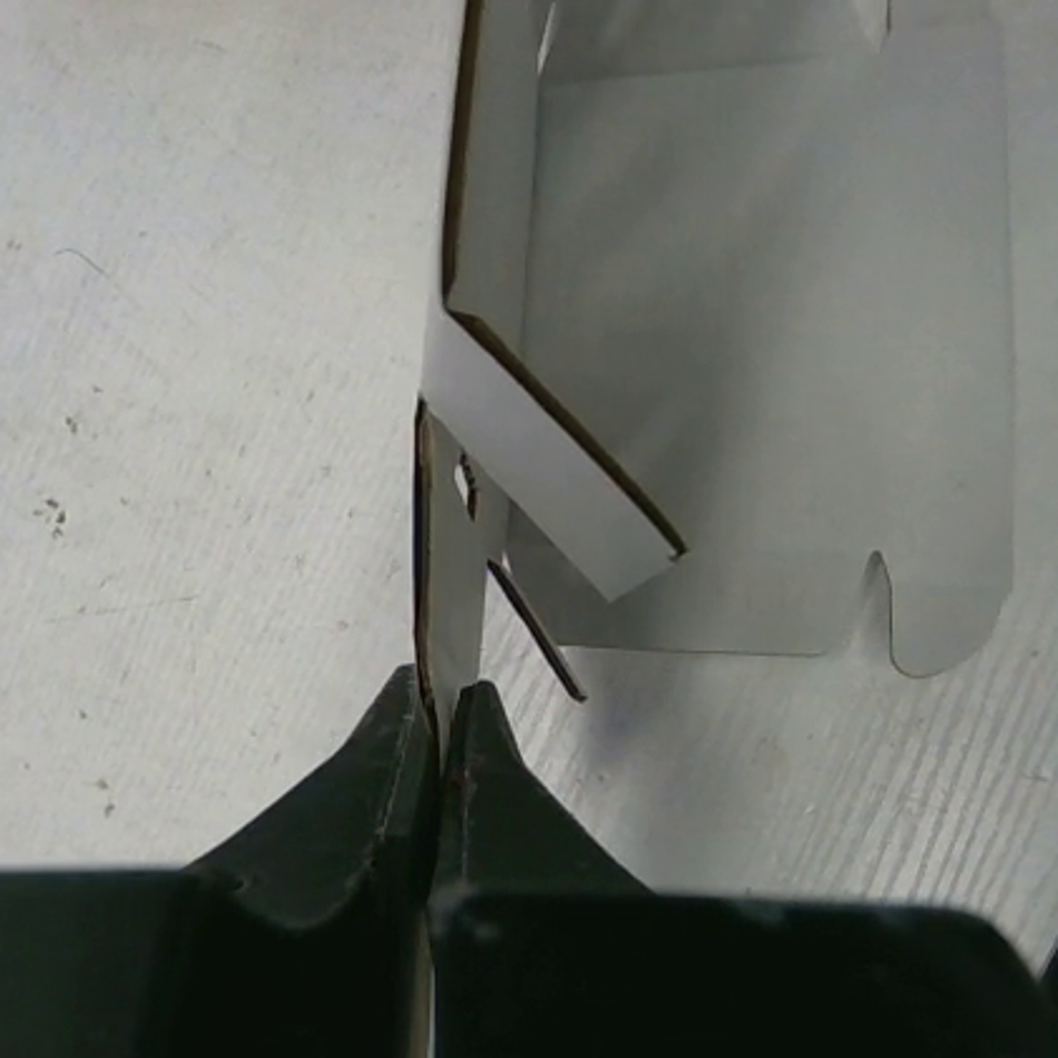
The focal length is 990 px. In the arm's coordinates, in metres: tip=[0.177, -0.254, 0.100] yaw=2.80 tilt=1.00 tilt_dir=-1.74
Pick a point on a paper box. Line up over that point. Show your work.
Paper box: pixel (717, 360)
Spot straight below the gripper: (562, 694)
Error right in the image ≈ 0.036 m
Error up in the image ≈ 0.077 m
Image right, in the arm's axes = (cos(yaw), sin(yaw)) = (cos(2.80), sin(2.80)) = (-0.942, 0.335)
Image up, in the arm's axes = (-sin(yaw), cos(yaw)) = (-0.335, -0.942)
Move = error right * image right + error up * image up = 0.036 * (-0.942, 0.335) + 0.077 * (-0.335, -0.942) = (-0.060, -0.060) m
Target = tip + move = (0.177, -0.254) + (-0.060, -0.060) = (0.117, -0.314) m
Length of the move = sqrt((-0.060)^2 + (-0.060)^2) = 0.085 m
Lined up before the move (within 0.02 m)? 0.085 >= 0.02, so no
